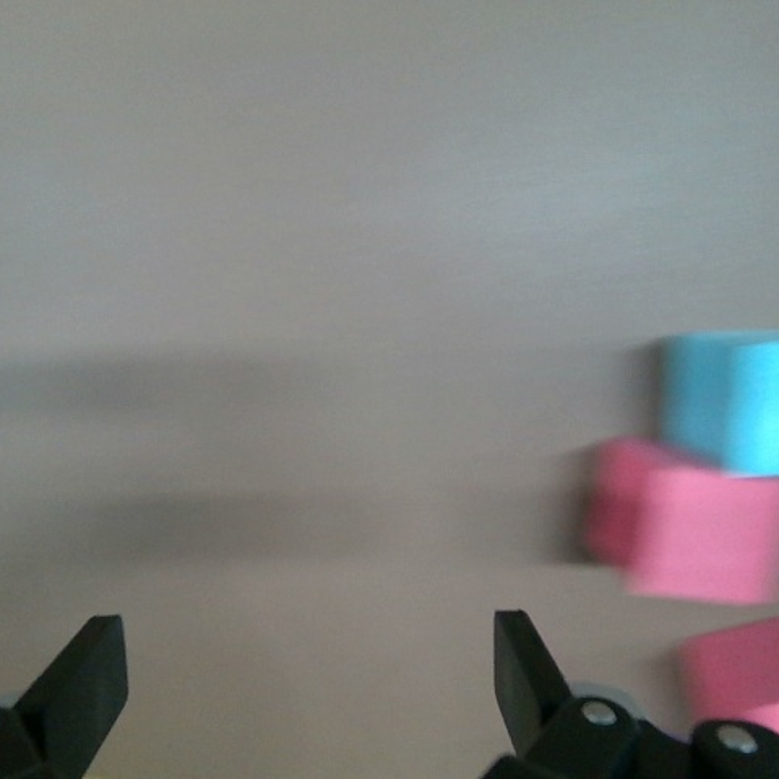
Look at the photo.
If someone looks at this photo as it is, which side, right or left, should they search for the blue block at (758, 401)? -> right
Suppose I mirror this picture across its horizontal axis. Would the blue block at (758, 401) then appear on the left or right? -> right
